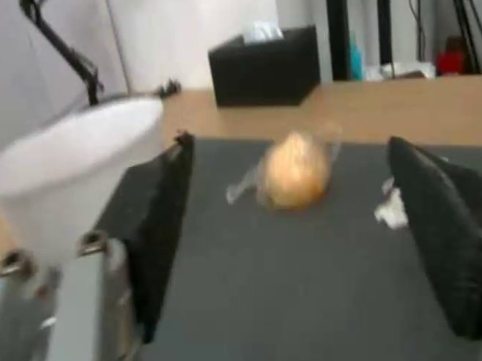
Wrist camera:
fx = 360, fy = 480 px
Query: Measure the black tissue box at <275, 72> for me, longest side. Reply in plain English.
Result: Measured along its longest side, the black tissue box at <275, 72> is about 224 mm.
